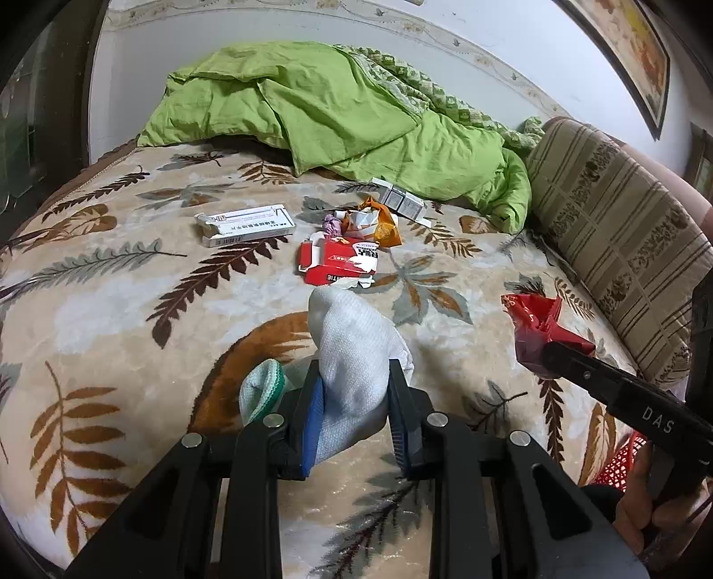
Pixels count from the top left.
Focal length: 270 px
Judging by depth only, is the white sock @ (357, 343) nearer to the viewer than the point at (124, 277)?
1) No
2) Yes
2
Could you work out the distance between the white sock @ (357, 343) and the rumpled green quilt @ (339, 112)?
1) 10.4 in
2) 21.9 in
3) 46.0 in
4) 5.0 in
2
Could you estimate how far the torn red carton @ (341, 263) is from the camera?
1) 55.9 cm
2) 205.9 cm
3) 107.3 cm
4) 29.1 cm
4
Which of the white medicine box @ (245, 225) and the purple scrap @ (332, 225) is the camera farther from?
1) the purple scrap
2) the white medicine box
1
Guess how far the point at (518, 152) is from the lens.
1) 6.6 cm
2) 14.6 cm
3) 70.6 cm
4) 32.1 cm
3
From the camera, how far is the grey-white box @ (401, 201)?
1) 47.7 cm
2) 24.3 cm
1
